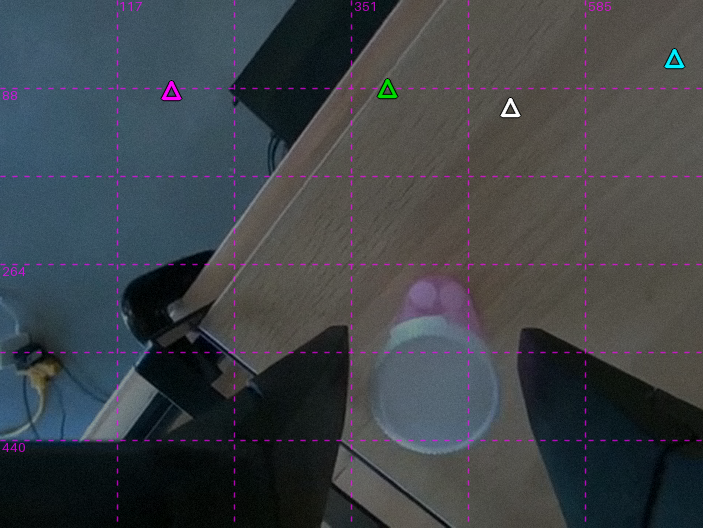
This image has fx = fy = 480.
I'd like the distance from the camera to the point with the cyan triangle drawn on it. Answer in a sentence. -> I'd say 12.2 centimeters.
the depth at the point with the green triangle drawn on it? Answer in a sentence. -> I'd estimate 14.0 centimeters.
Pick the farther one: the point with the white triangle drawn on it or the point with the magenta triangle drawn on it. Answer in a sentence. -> The point with the magenta triangle drawn on it.
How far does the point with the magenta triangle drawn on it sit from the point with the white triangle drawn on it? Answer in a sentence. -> That's roughly 119.9 centimeters.
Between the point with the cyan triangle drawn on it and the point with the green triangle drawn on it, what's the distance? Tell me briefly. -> Somewhere around 8.0 centimeters.
